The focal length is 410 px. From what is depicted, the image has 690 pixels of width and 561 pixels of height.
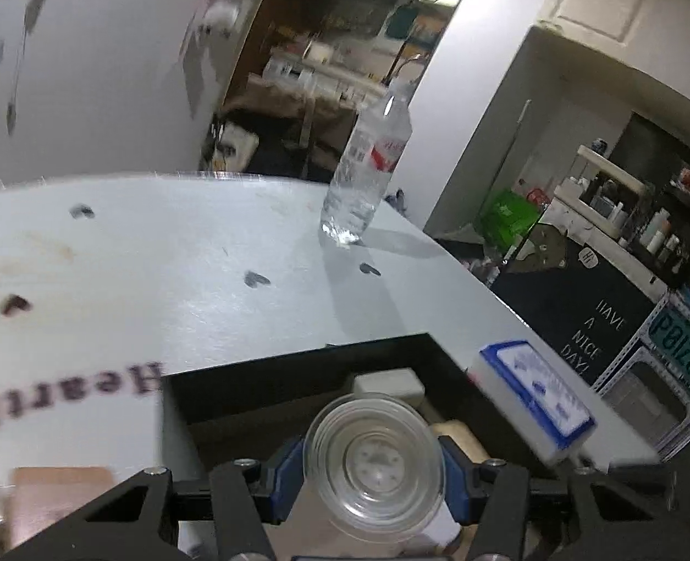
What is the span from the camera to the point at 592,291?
1343mm

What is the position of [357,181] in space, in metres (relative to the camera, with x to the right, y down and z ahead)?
(0.014, -0.125, 0.508)

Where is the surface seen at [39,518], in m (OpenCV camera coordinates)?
(-0.152, 0.105, 0.132)

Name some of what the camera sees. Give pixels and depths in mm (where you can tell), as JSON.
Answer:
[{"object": "open black box", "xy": [240, 388], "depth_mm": 213}, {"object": "clear plastic cup", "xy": [374, 468]}]

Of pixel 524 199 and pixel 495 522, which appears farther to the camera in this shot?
pixel 524 199

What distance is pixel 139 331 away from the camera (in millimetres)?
284

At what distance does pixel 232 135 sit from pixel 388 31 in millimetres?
2111

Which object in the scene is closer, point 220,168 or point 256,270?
point 256,270

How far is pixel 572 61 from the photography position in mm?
1446

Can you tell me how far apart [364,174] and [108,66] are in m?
0.798

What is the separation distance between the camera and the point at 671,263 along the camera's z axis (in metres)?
1.139

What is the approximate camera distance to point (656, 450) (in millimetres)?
1049

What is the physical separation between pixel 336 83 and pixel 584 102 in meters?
1.389

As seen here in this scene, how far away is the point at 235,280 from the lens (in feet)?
1.267

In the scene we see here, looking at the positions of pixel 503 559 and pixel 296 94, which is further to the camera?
pixel 296 94

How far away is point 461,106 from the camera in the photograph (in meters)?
1.666

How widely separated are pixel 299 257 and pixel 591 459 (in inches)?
15.46

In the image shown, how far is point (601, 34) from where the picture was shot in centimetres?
112.4
